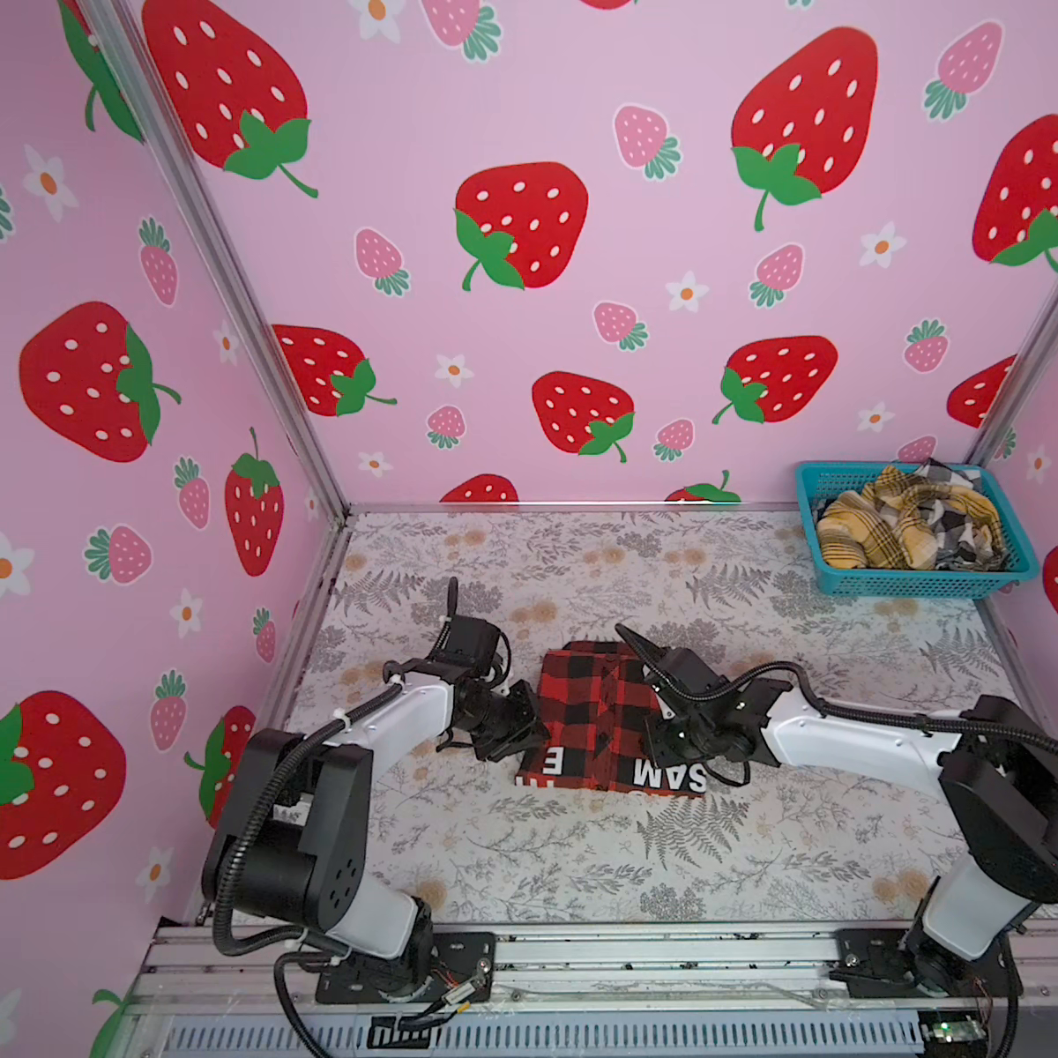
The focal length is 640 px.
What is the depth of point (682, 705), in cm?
70.6
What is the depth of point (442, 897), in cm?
80.8
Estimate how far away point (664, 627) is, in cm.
106.3
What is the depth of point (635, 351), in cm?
102.5
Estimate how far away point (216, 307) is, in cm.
91.0
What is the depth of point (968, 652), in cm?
103.4
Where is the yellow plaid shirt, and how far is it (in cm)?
(884, 525), 105.9 cm
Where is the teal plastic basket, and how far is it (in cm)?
(876, 531), 105.8 cm
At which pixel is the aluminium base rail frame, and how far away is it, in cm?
(180, 991), 74.4 cm
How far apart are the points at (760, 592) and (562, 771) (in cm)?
46.8
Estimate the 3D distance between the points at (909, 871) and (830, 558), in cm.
45.3
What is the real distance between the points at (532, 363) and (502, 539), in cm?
32.2
